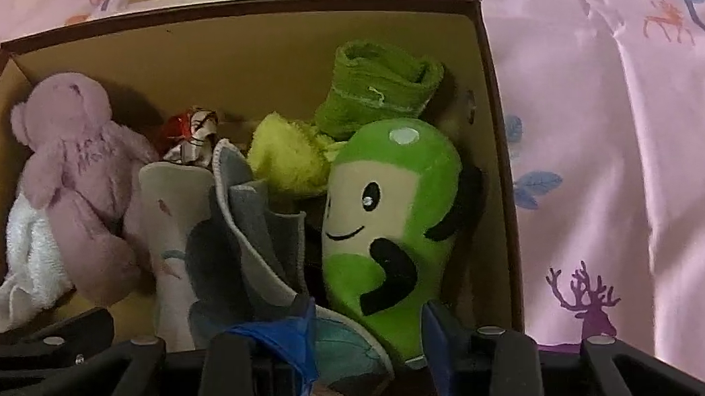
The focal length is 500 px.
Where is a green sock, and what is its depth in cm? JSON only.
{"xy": [380, 82], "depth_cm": 28.7}
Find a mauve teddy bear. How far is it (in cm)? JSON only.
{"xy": [81, 173], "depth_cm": 27.4}
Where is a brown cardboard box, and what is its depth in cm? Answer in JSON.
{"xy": [253, 58], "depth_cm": 31.0}
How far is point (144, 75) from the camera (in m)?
0.319
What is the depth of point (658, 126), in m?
0.356
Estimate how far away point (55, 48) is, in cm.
28.6
